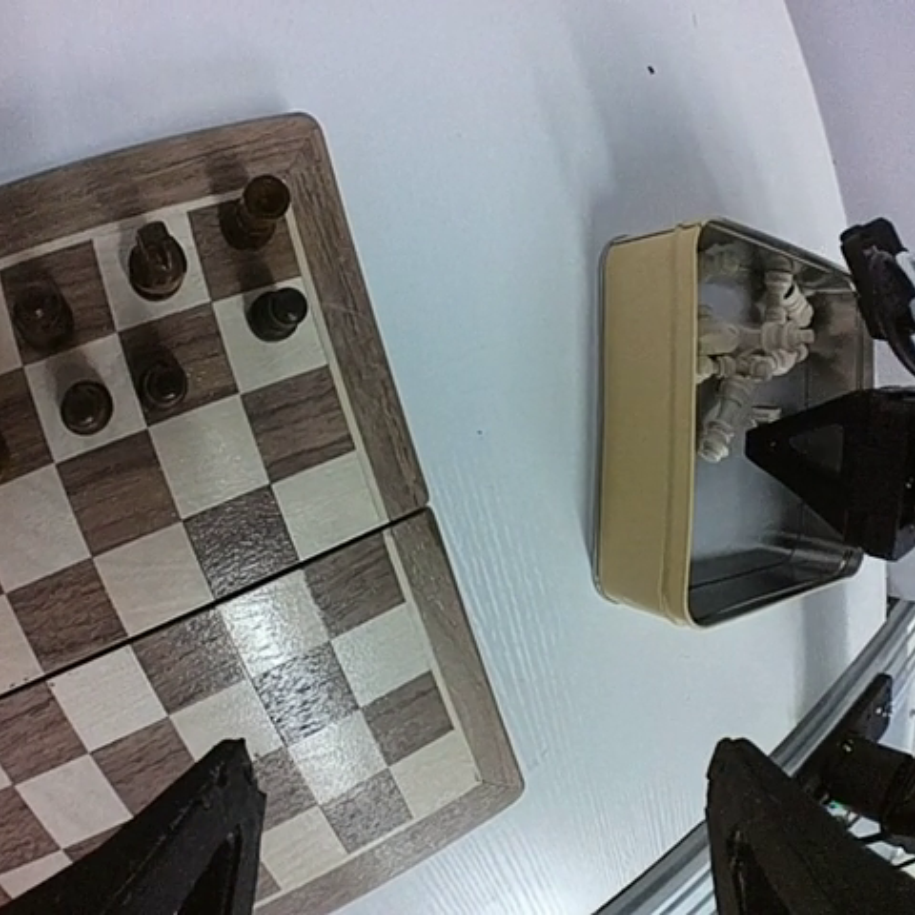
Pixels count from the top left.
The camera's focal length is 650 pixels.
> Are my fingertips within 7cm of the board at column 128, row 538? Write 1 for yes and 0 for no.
0
